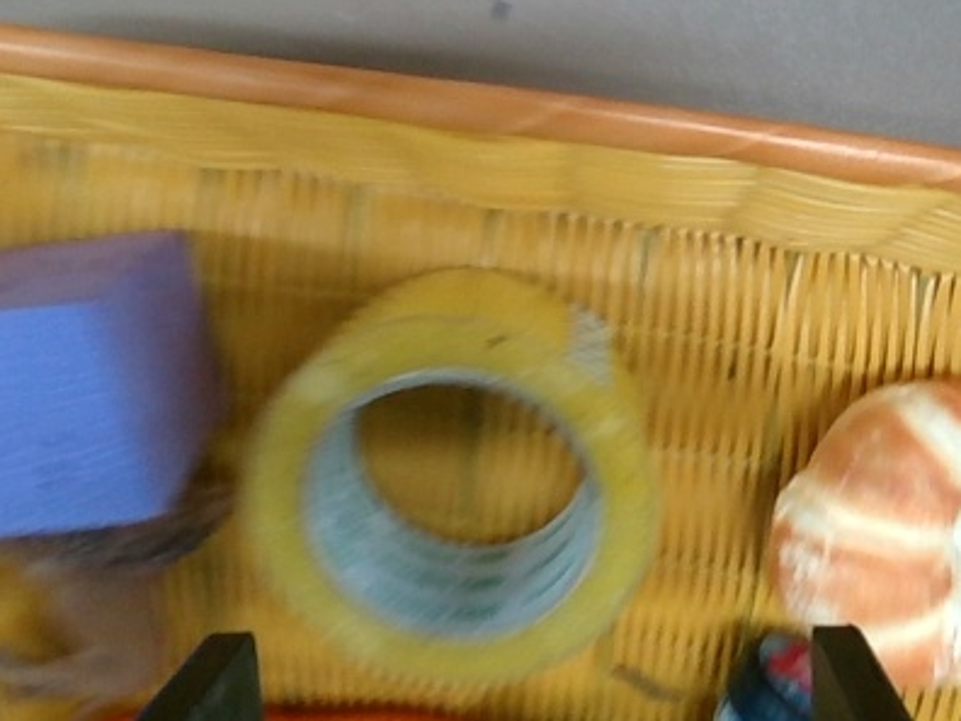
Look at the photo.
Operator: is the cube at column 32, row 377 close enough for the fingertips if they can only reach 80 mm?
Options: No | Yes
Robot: No
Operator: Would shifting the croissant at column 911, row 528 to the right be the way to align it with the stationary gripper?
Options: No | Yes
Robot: No
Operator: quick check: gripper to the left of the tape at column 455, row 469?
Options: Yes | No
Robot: No
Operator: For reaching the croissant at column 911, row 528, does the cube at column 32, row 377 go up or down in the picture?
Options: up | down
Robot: down
